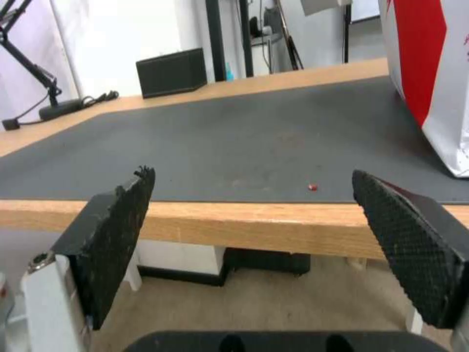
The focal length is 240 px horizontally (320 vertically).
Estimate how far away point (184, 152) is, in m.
0.371
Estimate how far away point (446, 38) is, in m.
0.194
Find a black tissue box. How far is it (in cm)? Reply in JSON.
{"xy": [171, 73], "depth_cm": 80.2}
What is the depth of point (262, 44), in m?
1.946
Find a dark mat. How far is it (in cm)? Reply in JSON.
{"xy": [235, 132], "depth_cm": 39.8}
